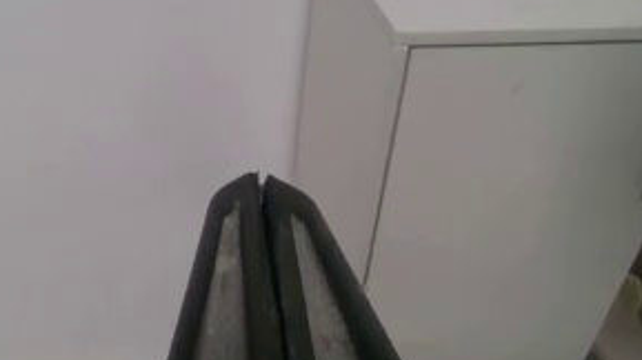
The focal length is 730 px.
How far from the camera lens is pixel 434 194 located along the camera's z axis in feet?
1.866

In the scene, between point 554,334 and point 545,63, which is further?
point 554,334

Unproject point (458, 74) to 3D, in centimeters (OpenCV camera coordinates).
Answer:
(8.8, -6.9, 51.0)

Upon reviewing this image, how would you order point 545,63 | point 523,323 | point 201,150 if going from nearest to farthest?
point 545,63 < point 523,323 < point 201,150

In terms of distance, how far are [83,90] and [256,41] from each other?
19.1 cm

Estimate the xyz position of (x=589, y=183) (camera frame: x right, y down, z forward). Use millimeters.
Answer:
(204, 4, 604)

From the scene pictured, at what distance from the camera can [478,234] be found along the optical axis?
1.999 ft

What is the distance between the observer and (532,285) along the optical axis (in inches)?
26.26

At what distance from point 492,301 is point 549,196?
0.384ft

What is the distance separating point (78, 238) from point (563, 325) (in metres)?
0.553

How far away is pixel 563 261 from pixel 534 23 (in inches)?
9.06

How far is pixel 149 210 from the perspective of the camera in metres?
0.873

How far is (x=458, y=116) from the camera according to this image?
53.1cm

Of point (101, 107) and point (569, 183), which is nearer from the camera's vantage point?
point (569, 183)

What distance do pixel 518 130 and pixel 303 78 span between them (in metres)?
0.310

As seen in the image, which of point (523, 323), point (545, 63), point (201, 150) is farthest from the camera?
point (201, 150)

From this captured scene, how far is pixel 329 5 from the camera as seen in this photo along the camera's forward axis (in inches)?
26.54

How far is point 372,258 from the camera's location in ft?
1.948

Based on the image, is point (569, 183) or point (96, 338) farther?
point (96, 338)

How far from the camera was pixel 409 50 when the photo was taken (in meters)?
0.495

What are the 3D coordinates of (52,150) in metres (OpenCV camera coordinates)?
(-0.304, -0.035, 0.793)

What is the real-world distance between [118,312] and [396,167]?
571mm

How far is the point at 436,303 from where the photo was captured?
25.52 inches
